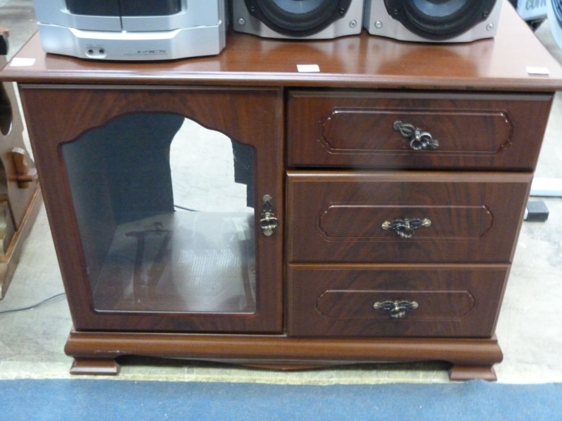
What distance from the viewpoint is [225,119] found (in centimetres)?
83

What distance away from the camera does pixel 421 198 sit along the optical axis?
34.9 inches

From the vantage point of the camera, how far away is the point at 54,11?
2.58ft

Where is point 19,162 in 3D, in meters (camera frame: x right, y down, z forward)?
(-0.61, -0.11, 1.34)

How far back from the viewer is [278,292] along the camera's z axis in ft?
3.25

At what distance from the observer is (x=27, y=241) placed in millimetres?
1393

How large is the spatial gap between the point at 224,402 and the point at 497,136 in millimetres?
644

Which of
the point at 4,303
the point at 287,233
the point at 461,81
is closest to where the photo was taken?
the point at 461,81

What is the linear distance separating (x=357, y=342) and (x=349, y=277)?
15 centimetres

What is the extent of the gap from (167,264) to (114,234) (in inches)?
4.4

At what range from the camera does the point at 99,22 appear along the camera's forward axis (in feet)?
2.56

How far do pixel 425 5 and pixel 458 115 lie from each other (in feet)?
0.59

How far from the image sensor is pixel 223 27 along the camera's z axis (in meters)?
0.84

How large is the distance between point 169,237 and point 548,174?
114cm

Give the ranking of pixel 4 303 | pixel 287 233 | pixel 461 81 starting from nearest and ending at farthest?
pixel 461 81, pixel 287 233, pixel 4 303

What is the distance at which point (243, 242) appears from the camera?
101cm

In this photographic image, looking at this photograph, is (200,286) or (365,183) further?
(200,286)

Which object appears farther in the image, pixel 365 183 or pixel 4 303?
pixel 4 303

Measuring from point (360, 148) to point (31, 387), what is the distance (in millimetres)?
733

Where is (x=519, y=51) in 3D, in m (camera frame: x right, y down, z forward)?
(0.36, -0.24, 0.87)

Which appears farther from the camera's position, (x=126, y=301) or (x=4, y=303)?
(x=4, y=303)

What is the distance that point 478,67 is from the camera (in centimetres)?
82

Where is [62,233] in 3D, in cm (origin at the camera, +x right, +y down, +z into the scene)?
(-35, 4, 93)
